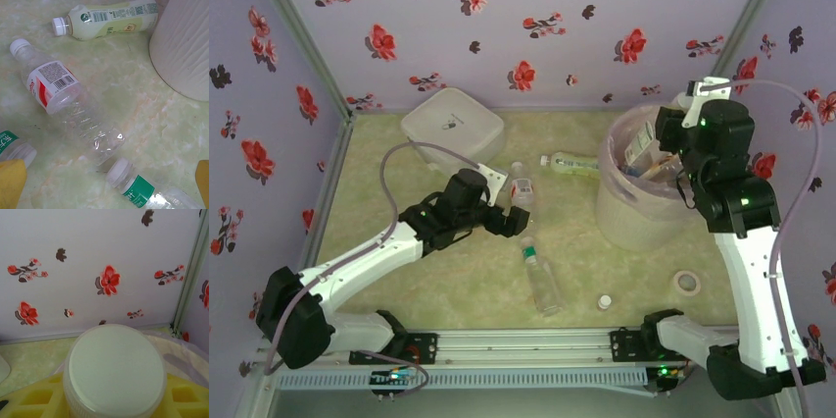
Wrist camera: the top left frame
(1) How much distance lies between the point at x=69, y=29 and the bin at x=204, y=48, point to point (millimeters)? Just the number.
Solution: 226
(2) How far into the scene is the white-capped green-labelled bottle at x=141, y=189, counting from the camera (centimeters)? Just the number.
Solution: 21.5
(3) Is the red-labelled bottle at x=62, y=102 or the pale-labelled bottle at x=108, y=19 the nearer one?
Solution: red-labelled bottle
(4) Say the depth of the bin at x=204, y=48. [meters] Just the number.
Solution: 0.227
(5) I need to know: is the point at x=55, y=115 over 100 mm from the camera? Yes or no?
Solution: Yes.
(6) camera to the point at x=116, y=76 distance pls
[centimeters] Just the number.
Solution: 33.5
